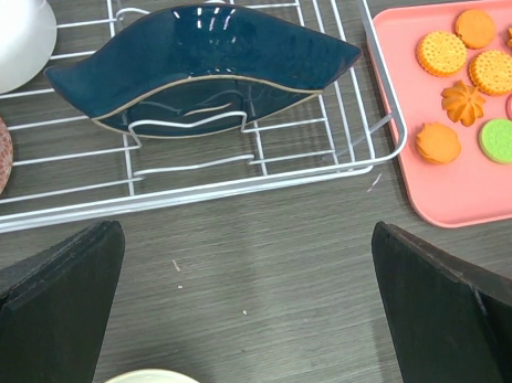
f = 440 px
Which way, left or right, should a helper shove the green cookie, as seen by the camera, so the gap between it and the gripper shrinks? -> Left.
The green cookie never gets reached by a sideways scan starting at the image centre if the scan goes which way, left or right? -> Left.
